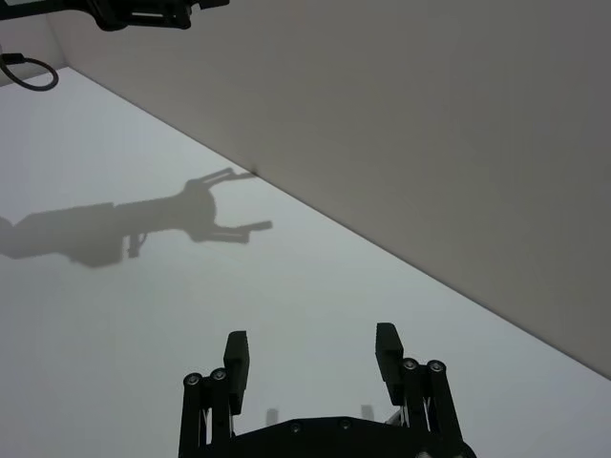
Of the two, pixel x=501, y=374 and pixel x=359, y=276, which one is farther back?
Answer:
pixel x=359, y=276
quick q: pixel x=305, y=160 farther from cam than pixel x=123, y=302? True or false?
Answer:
true
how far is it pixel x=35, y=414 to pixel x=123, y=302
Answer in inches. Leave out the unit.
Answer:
4.3
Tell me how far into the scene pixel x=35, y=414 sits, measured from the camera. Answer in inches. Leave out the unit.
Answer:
12.2
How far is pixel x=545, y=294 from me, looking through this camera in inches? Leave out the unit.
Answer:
12.6
